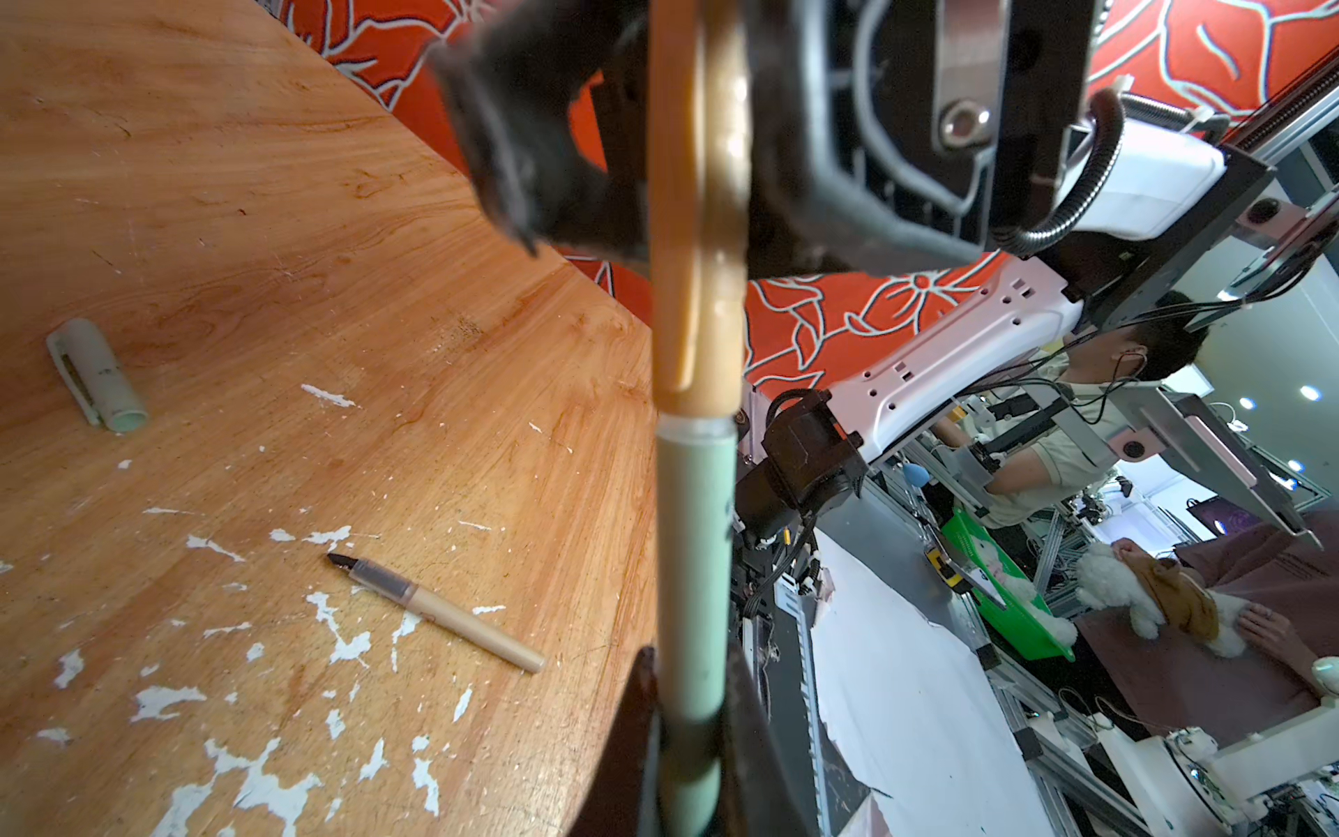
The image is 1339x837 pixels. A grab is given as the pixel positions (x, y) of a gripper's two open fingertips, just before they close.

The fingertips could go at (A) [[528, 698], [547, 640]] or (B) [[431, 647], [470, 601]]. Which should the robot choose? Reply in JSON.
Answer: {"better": "B", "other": "off_balance"}

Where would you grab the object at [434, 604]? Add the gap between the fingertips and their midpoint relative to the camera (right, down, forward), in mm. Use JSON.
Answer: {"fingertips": [[427, 647], [457, 591]], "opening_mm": 32, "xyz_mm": [-128, 108, 252]}

